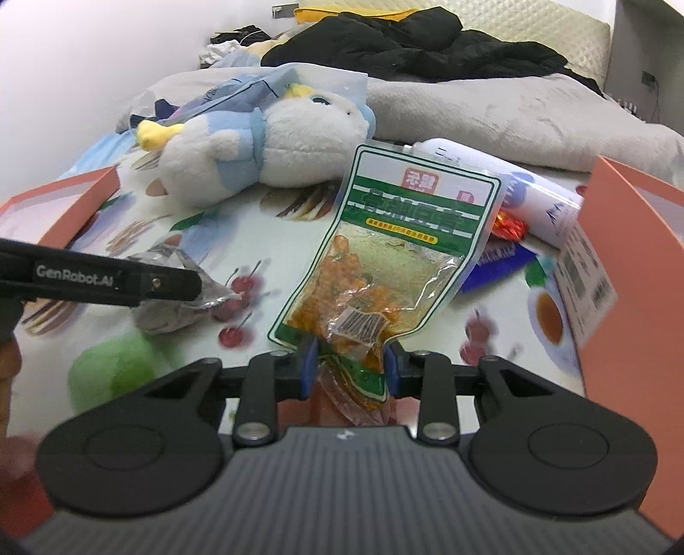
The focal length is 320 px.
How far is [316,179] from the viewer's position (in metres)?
0.310

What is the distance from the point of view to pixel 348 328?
0.141 m

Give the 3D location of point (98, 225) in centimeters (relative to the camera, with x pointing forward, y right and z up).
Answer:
(30.1, -30.8, 4.9)

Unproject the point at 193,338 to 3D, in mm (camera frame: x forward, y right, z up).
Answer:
(198, -107, -51)

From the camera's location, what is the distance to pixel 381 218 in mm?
173

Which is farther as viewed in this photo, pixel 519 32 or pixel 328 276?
pixel 519 32

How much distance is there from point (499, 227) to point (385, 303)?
167 millimetres

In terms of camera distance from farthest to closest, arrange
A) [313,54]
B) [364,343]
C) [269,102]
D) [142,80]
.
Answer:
[142,80], [313,54], [269,102], [364,343]

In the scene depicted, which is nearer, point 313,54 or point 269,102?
point 269,102

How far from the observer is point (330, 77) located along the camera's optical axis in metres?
0.304

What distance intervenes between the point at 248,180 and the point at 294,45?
46.8cm

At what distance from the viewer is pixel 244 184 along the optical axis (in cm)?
30.4

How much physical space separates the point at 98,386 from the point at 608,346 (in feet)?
1.110

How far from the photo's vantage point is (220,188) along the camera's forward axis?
0.939 ft

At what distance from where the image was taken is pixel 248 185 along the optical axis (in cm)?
31.3

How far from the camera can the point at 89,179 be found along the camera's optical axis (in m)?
0.354

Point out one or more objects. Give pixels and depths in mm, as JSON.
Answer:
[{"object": "wrapped sweet", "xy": [508, 226], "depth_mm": 257}, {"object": "snack bag", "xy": [393, 265], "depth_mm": 157}]

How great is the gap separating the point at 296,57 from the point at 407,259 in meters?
0.617
